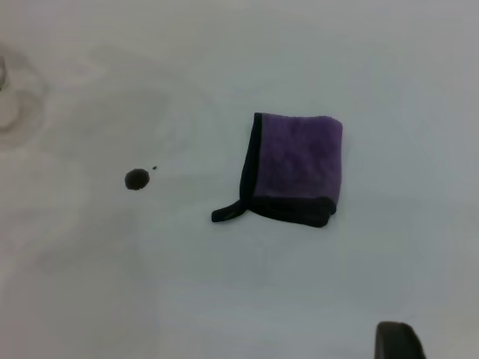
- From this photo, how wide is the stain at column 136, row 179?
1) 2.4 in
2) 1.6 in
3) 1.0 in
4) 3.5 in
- 3
